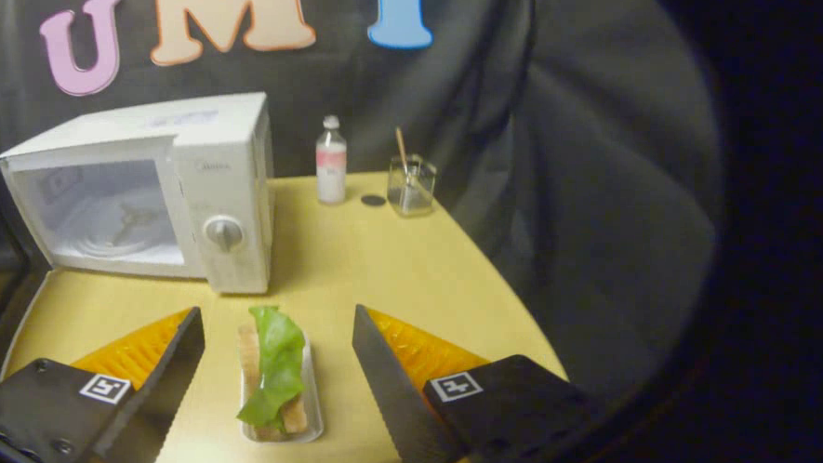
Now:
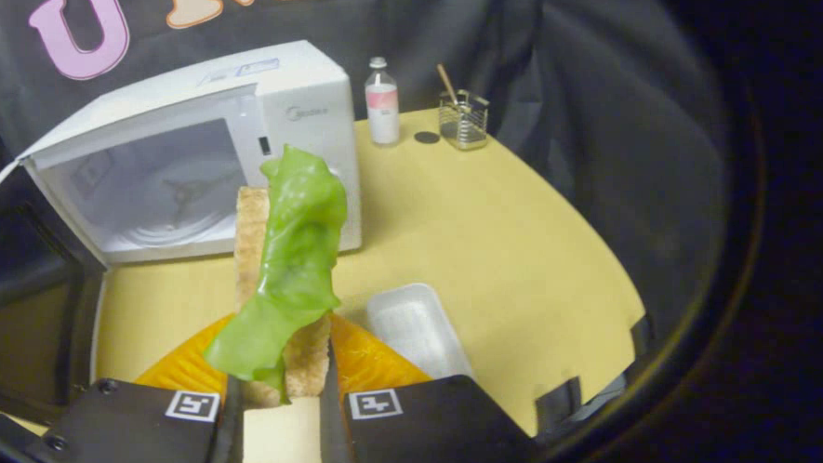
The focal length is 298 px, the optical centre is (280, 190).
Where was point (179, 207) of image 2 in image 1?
[123, 228]
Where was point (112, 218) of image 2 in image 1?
[65, 226]
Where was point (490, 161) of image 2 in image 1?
[430, 229]
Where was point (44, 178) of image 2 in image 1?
[13, 180]
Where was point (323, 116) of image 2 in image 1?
[225, 171]
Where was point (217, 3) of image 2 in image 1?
[197, 45]
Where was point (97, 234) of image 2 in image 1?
[49, 237]
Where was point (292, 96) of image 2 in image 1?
[201, 150]
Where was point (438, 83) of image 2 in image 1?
[393, 146]
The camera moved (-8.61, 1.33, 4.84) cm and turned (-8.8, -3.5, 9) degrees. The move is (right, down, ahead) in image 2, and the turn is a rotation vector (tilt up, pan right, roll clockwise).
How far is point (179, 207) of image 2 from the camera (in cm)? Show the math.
Same point in image 1: (123, 228)
Lens distortion: too large to triangulate
Depth ≈ 46.0 cm
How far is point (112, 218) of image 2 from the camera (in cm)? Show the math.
Same point in image 1: (65, 226)
Lens distortion: too large to triangulate
Depth ≈ 43.8 cm
